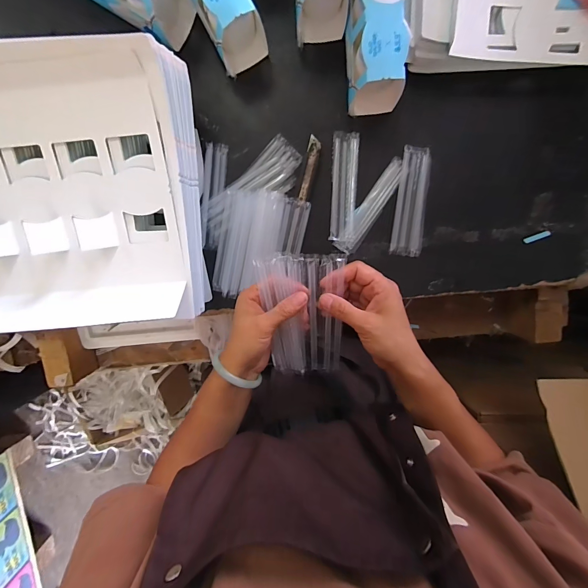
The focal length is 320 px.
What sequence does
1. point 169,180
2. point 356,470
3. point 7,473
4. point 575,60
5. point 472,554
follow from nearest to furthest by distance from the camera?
point 472,554
point 356,470
point 169,180
point 575,60
point 7,473

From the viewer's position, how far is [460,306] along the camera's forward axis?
63.6 cm

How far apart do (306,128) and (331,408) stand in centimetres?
40.1

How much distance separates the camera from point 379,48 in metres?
0.370

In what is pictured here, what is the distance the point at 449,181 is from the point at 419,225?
0.085 metres

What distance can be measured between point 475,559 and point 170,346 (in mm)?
599

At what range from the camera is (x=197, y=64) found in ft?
1.533

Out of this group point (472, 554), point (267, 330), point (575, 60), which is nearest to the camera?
point (472, 554)

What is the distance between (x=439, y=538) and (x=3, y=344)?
850mm

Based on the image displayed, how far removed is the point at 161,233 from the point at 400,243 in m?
0.343

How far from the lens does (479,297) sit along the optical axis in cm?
62.9

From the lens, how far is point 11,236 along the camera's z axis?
0.401 meters

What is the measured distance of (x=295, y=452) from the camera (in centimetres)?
29.8

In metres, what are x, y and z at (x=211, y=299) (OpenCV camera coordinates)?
(-0.134, 0.009, 0.515)

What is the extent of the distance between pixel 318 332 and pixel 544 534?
242 mm

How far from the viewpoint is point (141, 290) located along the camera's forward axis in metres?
0.413

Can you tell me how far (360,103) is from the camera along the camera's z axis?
17.84 inches

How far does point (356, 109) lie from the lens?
0.456m

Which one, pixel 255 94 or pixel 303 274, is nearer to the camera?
pixel 303 274

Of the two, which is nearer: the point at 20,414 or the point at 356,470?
the point at 356,470

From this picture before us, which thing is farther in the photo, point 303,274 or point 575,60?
point 575,60

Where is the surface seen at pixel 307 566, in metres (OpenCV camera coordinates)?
(0.010, 0.192, 0.224)

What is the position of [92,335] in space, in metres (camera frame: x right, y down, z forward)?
(-0.392, 0.081, 0.621)
